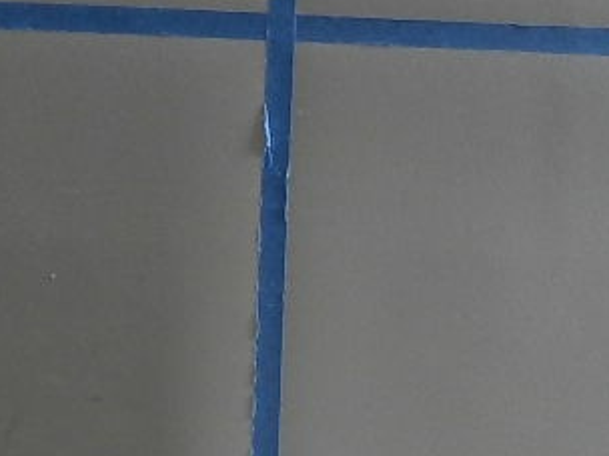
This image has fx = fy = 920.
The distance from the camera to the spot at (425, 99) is 0.327 m.
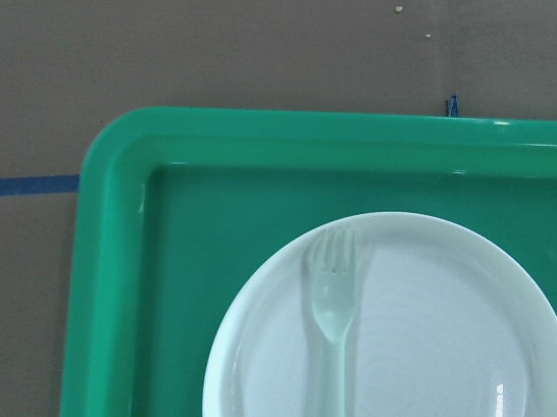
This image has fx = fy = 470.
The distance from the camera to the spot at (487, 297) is 0.247 m.
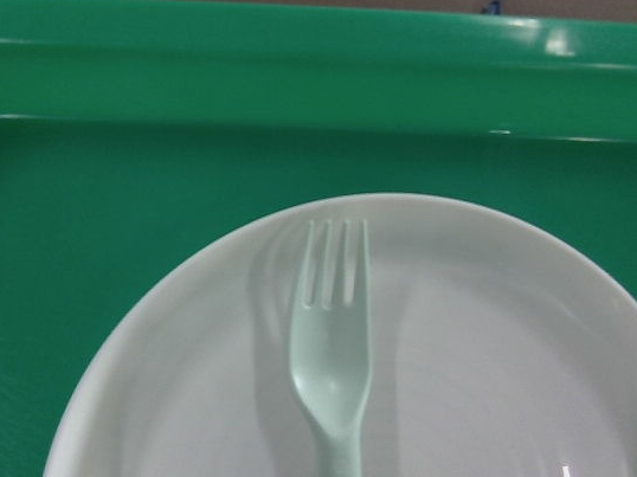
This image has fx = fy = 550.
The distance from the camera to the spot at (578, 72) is 0.153 m.
